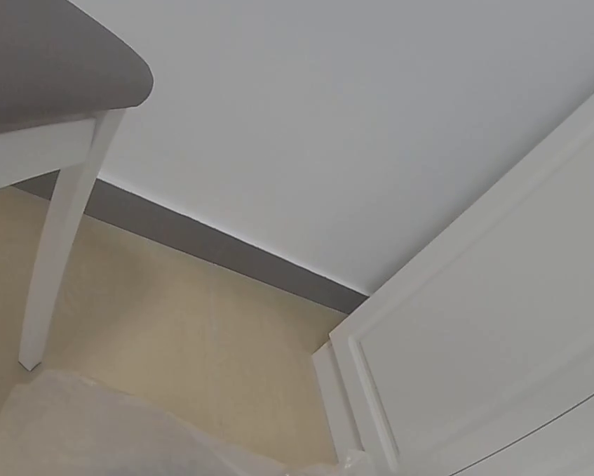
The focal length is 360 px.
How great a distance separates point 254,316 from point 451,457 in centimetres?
52.9

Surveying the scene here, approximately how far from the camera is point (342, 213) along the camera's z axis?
86.1 centimetres

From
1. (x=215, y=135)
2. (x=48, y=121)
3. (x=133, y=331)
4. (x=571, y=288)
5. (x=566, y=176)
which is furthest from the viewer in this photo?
(x=215, y=135)

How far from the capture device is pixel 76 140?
0.268 meters

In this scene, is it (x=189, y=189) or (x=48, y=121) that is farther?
(x=189, y=189)

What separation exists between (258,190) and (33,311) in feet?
1.633

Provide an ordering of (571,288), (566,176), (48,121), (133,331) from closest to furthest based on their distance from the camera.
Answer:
(48,121)
(571,288)
(566,176)
(133,331)

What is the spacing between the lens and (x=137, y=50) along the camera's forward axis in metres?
0.572

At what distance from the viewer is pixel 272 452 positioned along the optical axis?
0.577 m

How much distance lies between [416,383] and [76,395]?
544mm

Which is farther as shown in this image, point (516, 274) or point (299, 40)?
point (299, 40)

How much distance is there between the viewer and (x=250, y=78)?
641 mm

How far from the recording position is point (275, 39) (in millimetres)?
605

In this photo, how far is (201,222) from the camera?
80.5cm

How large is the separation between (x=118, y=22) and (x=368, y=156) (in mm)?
535

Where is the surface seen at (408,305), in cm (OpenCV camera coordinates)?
(21.2, 12.4, 66.1)

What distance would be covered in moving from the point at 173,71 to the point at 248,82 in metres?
0.131

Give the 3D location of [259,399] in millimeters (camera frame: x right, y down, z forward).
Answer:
(-78, 308, 659)

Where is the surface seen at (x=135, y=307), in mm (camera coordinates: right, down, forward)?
(-303, 121, 645)

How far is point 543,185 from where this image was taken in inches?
20.84

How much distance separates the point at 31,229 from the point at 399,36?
757 mm

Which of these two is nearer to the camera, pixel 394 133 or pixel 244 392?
pixel 244 392

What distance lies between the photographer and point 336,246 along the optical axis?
3.030 ft
